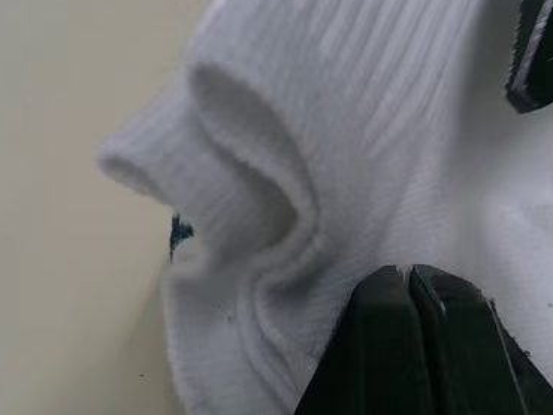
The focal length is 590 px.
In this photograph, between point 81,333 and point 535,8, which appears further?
point 81,333

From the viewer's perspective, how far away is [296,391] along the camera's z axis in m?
0.078

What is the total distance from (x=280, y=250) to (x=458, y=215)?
0.038 meters

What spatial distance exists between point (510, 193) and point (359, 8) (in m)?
0.042

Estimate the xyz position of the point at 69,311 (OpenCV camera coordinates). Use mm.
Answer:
(-39, 20, 119)

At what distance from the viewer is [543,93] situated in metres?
0.086

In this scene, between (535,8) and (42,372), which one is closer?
(535,8)

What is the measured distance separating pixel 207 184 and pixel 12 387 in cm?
6.9

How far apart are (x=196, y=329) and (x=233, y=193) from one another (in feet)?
0.064

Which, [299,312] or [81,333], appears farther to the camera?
[81,333]

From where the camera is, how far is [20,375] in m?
0.113

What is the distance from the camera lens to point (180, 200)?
6.6 centimetres

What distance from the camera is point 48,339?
116mm

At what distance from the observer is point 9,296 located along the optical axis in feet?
0.399

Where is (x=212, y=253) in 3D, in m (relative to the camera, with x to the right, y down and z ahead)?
(-0.007, 0.005, 0.073)

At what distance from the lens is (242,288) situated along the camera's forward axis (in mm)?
78

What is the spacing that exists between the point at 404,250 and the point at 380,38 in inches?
1.33

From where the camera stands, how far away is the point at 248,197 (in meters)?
0.071

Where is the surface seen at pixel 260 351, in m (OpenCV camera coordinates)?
(-0.002, 0.019, 0.077)

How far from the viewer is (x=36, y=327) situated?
0.118 meters
